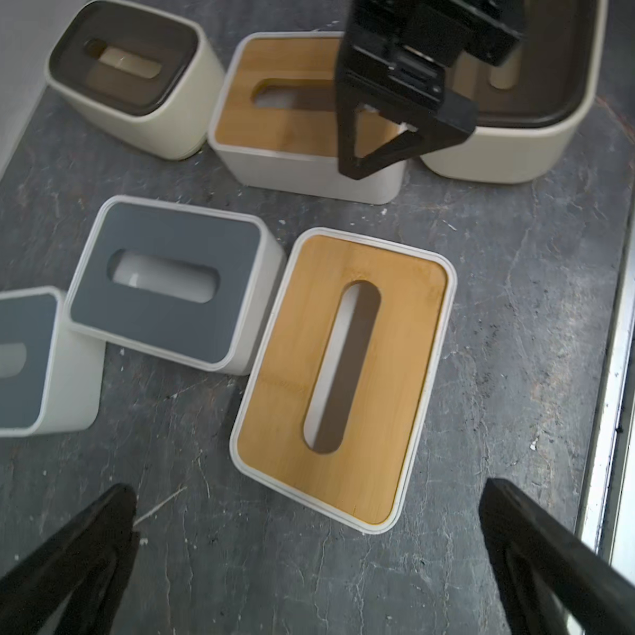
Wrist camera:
Planning a pinch grasp: is the bamboo-lidded tissue box @ [332, 411] narrower than the 5.9 cm finger gap? -> no
How far off is the bamboo-lidded tissue box @ [332, 411] from whoever took this picture? In centimeters, please. Round it. Tell me briefly. -> 24 cm.
